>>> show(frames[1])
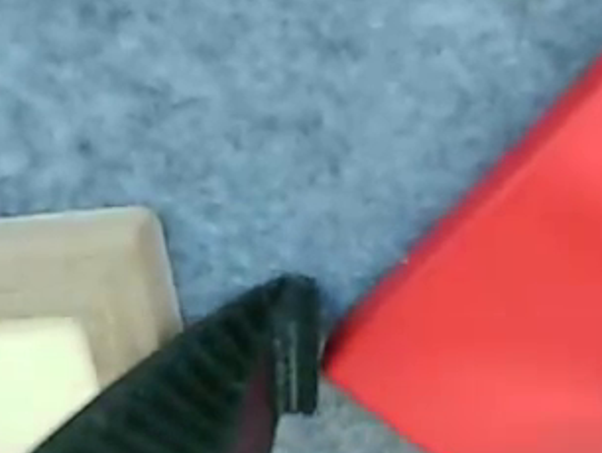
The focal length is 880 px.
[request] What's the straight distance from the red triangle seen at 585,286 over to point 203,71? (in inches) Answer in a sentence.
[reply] Measured in 3D, the distance from the red triangle seen at 585,286 to point 203,71 is 2.1 inches.
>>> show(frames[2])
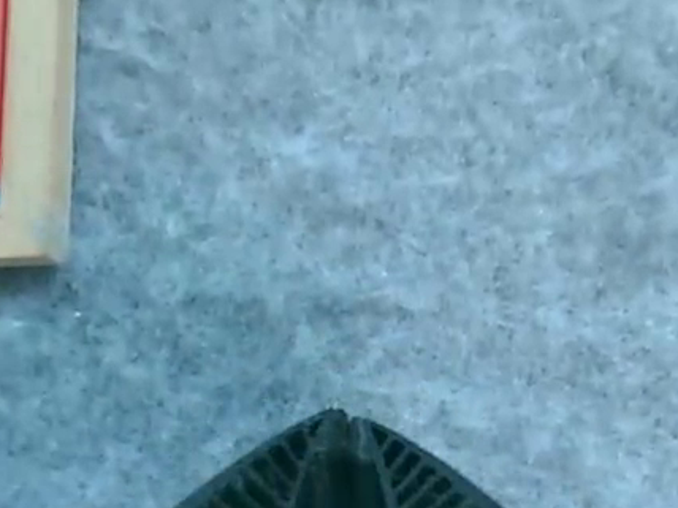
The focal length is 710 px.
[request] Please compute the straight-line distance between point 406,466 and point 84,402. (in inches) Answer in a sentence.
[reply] The distance separating point 406,466 and point 84,402 is roughly 2.4 inches.
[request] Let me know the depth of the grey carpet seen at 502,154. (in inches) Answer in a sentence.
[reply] The grey carpet seen at 502,154 sits 5.4 inches from the camera.
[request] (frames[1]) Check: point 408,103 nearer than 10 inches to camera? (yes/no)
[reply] Yes
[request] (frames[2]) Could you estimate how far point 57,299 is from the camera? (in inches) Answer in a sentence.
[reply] In camera coordinates, point 57,299 has a depth of 5.4 inches.
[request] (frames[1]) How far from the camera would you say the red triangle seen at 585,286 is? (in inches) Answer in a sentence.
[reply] The red triangle seen at 585,286 lies at roughly 4.2 inches from the camera.
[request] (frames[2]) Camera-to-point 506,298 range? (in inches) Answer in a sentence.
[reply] Point 506,298 appears at a camera distance of 5.2 inches.
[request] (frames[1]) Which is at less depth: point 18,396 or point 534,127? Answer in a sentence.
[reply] Of the two, point 18,396 and point 534,127, the one nearest the camera is point 534,127.
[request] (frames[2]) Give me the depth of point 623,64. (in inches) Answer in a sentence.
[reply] Relative to the camera, point 623,64 sits at a depth of 5.5 inches.
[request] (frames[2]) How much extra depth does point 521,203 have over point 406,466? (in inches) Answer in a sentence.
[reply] Relative to the camera, point 521,203 is deeper than point 406,466 by 1.1 inches.
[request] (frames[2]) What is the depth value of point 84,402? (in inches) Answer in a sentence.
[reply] The distance from the camera to point 84,402 is 5.2 inches.
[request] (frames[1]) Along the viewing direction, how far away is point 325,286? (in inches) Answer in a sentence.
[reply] Looking through the camera, point 325,286 is about 4.7 inches away.
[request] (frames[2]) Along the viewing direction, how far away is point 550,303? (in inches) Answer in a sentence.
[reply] The range from the camera to point 550,303 is 5.2 inches.
